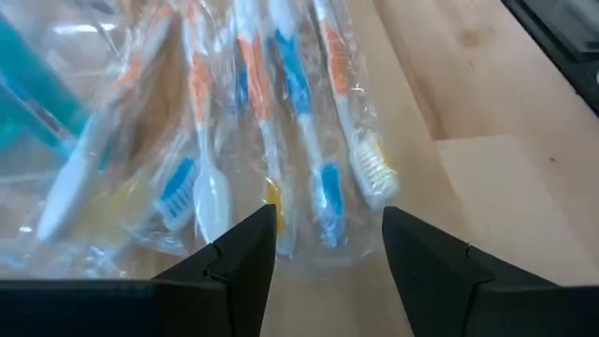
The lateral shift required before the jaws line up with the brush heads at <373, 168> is 0.9 in right.
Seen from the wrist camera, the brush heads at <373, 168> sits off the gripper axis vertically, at 0.3 in up.
